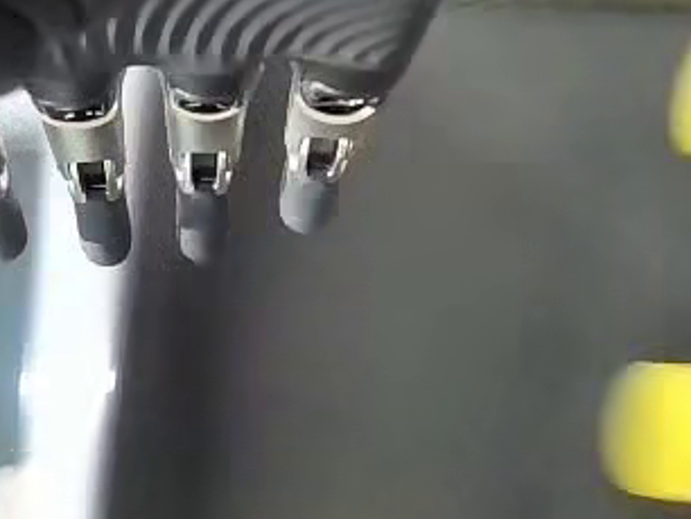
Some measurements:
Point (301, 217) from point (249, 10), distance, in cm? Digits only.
8.8
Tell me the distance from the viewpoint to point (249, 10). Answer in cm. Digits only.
8.0
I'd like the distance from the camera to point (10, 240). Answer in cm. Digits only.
15.4
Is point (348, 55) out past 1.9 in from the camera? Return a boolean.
True
